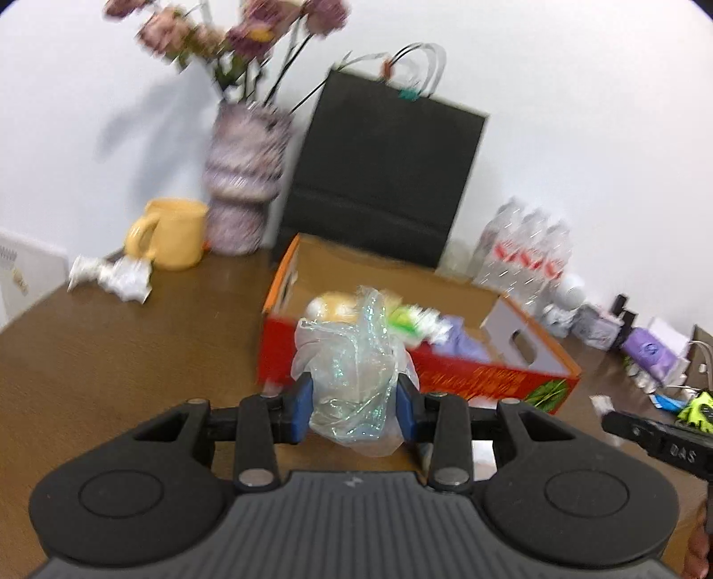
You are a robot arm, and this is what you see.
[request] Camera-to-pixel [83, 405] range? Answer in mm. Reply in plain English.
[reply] About 179 millimetres.
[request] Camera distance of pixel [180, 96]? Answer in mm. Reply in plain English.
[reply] The camera is 497 millimetres from pixel [180, 96].
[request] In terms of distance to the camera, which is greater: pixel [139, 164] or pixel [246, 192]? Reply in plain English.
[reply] Pixel [139, 164].
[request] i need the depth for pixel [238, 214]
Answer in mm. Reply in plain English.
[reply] The depth is 491 millimetres.
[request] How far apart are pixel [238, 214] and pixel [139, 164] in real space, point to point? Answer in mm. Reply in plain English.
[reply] ~305 millimetres
